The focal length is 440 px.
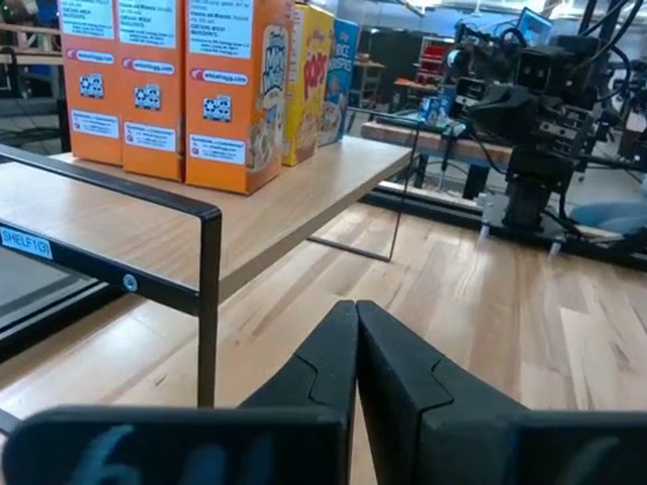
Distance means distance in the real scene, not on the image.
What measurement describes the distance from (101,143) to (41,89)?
399.7 cm

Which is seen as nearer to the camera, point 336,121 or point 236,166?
point 236,166

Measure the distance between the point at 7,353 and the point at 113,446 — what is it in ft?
1.194

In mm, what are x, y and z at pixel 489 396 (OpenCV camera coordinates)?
(23, 22, 61)

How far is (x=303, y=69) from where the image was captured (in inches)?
13.14

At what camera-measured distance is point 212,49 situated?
9.48 inches

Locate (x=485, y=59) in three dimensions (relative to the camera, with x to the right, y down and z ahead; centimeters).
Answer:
(22.0, -24.8, 59.4)

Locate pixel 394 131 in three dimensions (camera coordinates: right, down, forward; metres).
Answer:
(0.291, -0.458, 1.806)

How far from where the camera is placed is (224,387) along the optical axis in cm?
32.4

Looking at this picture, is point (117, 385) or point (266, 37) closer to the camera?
point (266, 37)

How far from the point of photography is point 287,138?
35.1 cm

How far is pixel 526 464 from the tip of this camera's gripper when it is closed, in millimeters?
73

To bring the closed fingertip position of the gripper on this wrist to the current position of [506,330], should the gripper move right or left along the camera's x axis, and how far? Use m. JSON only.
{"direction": "right", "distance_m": 0.179}

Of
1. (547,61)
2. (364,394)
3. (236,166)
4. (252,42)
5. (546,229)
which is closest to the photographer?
(364,394)

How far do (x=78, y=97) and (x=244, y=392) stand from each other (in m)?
0.232

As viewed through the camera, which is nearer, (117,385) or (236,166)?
(236,166)

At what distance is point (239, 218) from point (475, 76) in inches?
19.29

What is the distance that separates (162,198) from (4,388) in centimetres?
24.2

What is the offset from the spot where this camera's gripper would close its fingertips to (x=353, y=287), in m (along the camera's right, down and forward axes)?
(0.025, 0.031, 0.385)

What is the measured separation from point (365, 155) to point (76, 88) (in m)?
0.261

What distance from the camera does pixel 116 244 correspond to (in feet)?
0.620

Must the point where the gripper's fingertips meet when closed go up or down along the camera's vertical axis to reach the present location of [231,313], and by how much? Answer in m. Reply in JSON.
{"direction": "down", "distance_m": 0.047}

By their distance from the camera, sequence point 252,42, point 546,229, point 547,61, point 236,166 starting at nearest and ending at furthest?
1. point 252,42
2. point 236,166
3. point 547,61
4. point 546,229

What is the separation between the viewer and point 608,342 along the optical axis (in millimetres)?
451

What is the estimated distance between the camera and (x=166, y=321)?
38.9cm

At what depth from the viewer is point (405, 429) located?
0.216 feet

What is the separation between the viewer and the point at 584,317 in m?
0.494
